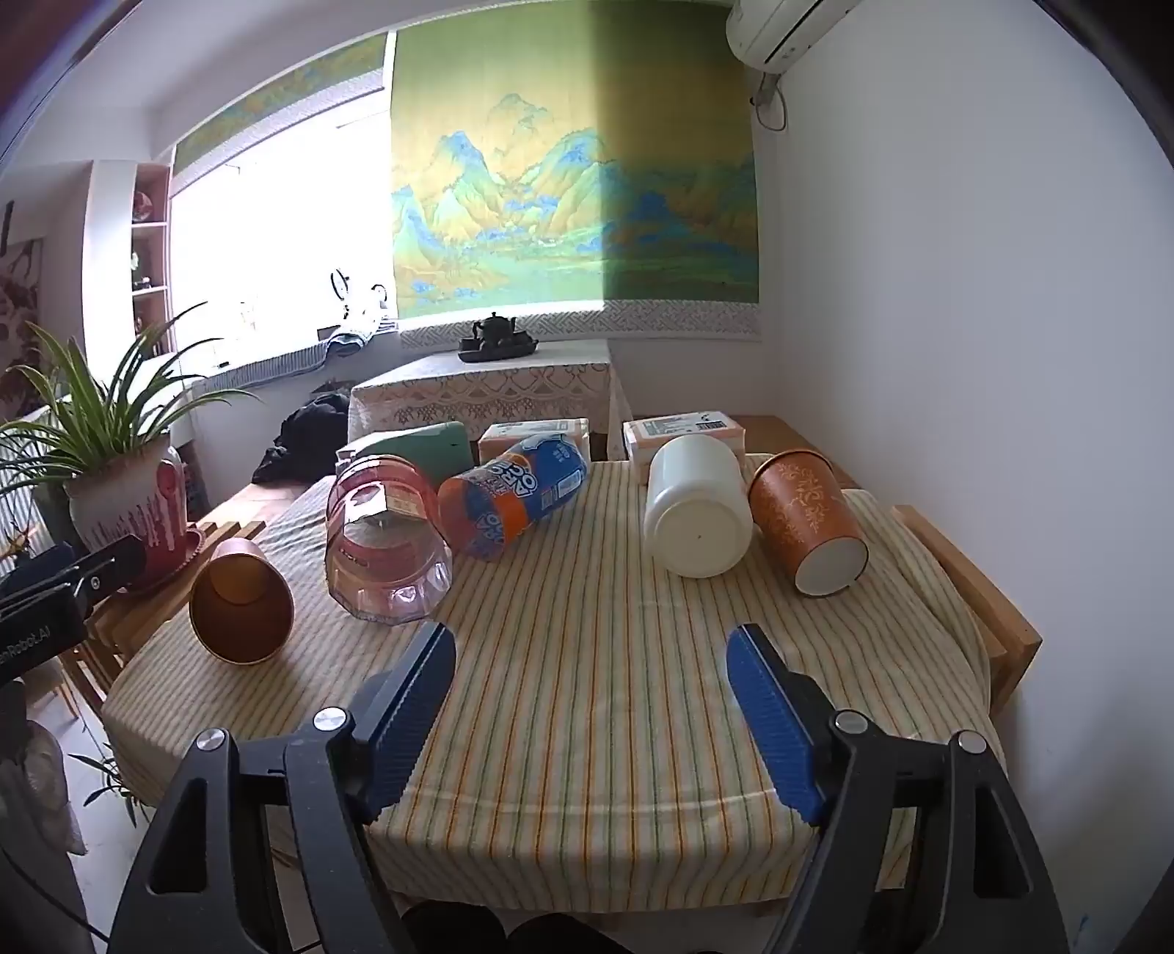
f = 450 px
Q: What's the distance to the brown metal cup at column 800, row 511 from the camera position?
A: 26.0 cm.
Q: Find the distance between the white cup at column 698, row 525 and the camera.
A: 27.5 cm.
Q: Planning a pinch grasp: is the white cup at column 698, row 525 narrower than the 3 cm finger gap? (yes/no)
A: No.
